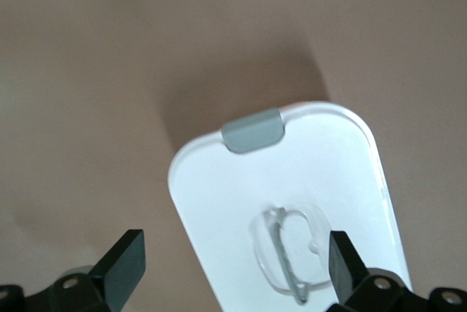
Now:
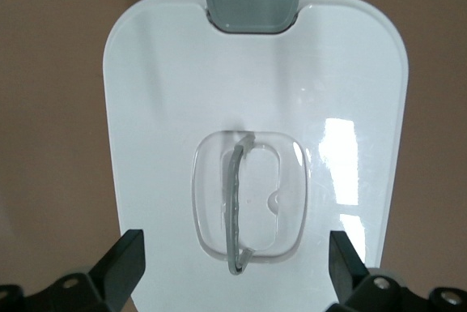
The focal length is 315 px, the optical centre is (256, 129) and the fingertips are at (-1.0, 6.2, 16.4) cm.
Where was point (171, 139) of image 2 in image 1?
[230, 227]
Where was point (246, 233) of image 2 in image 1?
[301, 272]
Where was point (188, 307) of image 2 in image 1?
out of view
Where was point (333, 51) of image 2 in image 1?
[316, 142]
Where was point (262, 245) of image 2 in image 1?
[316, 277]
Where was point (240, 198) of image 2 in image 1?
[288, 251]
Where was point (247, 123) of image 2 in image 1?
[276, 203]
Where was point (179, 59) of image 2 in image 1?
[218, 178]
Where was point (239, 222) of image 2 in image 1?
[293, 266]
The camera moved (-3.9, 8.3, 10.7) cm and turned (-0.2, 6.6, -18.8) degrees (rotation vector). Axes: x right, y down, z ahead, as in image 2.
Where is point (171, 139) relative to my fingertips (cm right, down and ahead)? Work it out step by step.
Match in image 1: (230, 227)
Lens distortion: small
Corrected for the turn = (230, 227) rotated by (0.2, -6.6, 18.8) degrees = (163, 208)
Shift in y = 208 - 139 = 69 px
Pixels from centre = 208 - 129 = 79 px
Depth = (focal length * move down - pixels from centre * move ahead) / shift = (315 * 8.3 - 79 * 10.7) / 69 = (2614.5 - 845.3) / 69 = 1769.2 / 69 = 25.6 cm
Right of the camera = (x - centre x) * depth / focal length = (171 - 256) * 25.6 / 315 = -6.9 cm
Down from the camera = (y - centre y) * depth / focal length = (139 - 129) * 25.6 / 315 = 0.8 cm
Offset = (right, down, depth) - fingertips = (-6.9, 0.8, 25.6) - (-1.0, 6.2, 16.4) = (-5.9, -5.4, 9.2) cm
If I closed now, would that point be between the fingertips? no
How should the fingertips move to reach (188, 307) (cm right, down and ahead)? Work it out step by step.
Match in image 1: out of view, so can't triangulate
Depth by eye: about 30.5 cm
Right of the camera: about -6.6 cm
Down from the camera: about 17.5 cm
Offset = (right, down, depth) - fingertips = (-6.6, 17.5, 30.5) - (-1.0, 6.2, 16.4) = (-5.6, 11.3, 14.1) cm
If I closed now, would that point be between the fingertips? no
